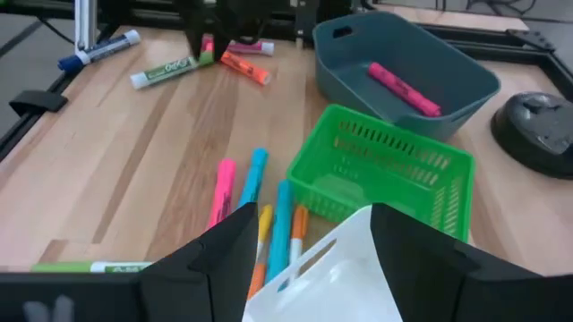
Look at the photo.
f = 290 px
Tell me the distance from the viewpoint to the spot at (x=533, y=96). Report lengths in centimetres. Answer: I'd say 38.2 centimetres.
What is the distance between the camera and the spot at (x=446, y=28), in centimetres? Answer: Somewhere near 51.7 centimetres.
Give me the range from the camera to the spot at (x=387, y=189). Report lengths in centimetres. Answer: 31.0 centimetres, roughly.
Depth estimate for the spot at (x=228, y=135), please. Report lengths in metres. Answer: Estimated at 0.344 metres.
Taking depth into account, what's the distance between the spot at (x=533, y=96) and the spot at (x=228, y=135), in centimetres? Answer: roughly 40.1 centimetres
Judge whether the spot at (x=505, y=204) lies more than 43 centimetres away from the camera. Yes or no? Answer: No.
